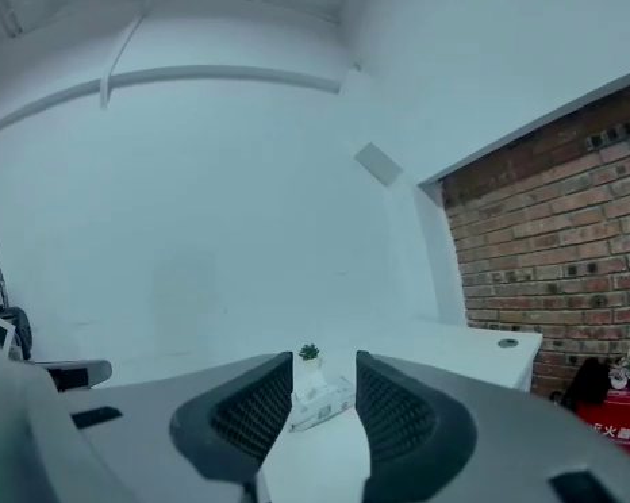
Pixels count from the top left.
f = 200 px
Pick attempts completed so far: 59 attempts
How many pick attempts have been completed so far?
So far, 59 pick attempts have been completed.
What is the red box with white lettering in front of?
The brick wall
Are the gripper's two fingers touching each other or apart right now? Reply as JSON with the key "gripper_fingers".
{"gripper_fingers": "apart"}
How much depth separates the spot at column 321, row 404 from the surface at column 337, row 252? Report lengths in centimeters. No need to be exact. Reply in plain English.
Just about 46 cm.
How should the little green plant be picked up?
Grip it gently by its pot rather than by the leaves, and keep it upright.
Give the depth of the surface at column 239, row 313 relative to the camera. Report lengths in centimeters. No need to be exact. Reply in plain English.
I'd estimate 67 cm.
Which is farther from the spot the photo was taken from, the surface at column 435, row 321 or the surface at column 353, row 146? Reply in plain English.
The surface at column 353, row 146 is further.
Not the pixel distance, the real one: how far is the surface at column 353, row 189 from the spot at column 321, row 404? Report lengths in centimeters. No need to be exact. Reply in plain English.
That's roughly 84 cm.
